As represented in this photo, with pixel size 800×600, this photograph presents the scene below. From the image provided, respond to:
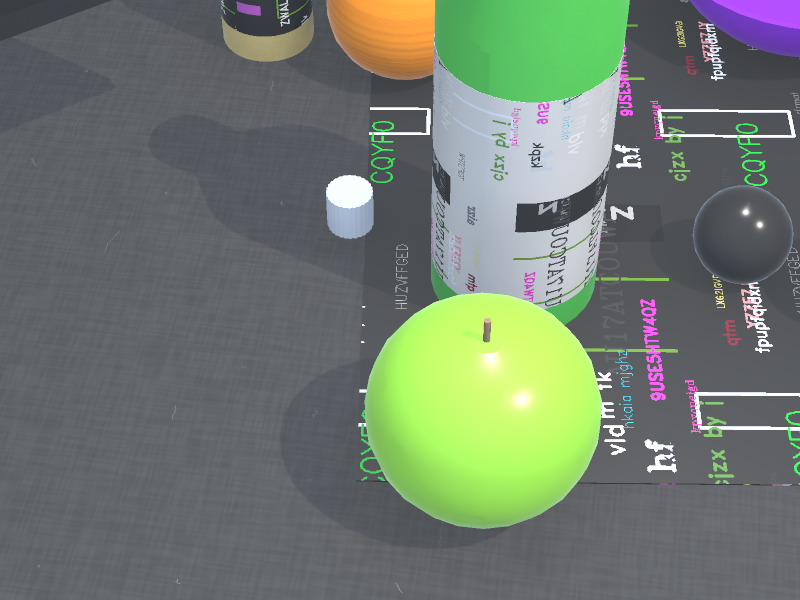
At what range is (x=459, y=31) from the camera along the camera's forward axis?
573mm

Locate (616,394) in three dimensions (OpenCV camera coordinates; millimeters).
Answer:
(84, 37, 655)

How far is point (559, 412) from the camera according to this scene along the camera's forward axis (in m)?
0.568

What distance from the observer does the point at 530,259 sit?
64.0cm

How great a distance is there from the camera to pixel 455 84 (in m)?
0.592

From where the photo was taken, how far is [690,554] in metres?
0.607

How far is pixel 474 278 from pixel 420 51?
0.434 feet

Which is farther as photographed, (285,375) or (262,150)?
(262,150)

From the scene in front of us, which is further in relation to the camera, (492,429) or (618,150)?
(618,150)

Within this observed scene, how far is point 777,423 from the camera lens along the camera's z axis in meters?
0.645

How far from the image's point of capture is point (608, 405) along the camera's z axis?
0.651 m

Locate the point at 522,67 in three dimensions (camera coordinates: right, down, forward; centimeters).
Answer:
(4.1, -7.8, 56.9)

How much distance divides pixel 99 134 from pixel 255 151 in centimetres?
7.1

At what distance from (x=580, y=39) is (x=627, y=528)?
0.179 metres

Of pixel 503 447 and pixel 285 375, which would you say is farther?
pixel 285 375

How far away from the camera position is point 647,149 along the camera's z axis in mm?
745

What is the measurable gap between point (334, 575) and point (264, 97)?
0.842 ft
